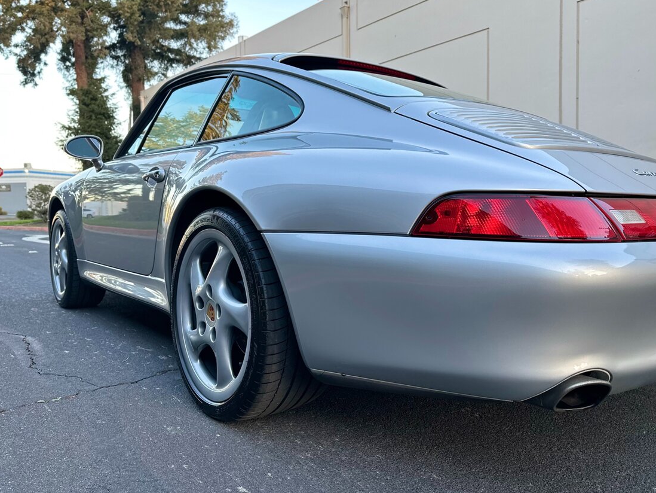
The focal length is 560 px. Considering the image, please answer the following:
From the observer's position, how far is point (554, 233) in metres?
1.35

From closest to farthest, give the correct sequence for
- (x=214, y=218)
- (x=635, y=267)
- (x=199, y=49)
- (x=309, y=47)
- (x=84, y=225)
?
(x=635, y=267)
(x=214, y=218)
(x=84, y=225)
(x=309, y=47)
(x=199, y=49)

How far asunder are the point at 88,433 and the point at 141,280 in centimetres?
93

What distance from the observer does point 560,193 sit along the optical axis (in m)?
1.40

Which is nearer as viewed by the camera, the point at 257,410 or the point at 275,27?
the point at 257,410

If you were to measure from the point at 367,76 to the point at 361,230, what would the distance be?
991mm

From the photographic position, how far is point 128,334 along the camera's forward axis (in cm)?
324

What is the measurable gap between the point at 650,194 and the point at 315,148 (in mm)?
977

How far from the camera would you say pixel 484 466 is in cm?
172

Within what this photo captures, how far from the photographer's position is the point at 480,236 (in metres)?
1.38

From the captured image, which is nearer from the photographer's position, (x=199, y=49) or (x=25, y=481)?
(x=25, y=481)

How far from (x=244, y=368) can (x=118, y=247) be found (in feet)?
4.69

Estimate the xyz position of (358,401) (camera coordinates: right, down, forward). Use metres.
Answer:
(0.12, 0.61, 2.22)

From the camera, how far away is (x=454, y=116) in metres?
1.78

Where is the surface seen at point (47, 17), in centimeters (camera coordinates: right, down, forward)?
(-1110, -907, 2200)

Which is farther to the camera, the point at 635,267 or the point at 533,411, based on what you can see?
the point at 533,411

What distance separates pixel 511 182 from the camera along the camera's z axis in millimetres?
1410

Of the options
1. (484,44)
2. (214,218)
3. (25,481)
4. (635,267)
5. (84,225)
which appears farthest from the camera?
(484,44)

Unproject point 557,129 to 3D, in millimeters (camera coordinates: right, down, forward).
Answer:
(811, -412, 1967)

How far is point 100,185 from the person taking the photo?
322 cm

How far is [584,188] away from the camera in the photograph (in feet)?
4.65

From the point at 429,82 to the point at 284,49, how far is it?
36.5ft

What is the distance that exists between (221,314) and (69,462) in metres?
0.65
